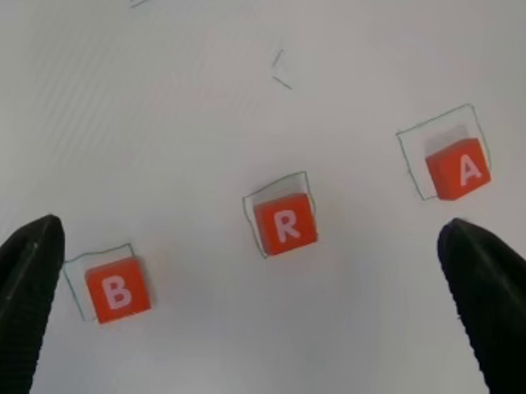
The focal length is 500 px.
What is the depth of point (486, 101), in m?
0.318
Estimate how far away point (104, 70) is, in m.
0.266
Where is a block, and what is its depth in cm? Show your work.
Position in the image: (457, 166)
Endpoints: (433, 182), (484, 156)
Span in the image = √((484 - 433)² + (182 - 156)²) = 57 px
True span ≈ 3.4 cm
Depth = focal length · true span / span in the image = 500 · 3.4 / 57 = 29.8 cm
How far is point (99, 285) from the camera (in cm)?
26.8
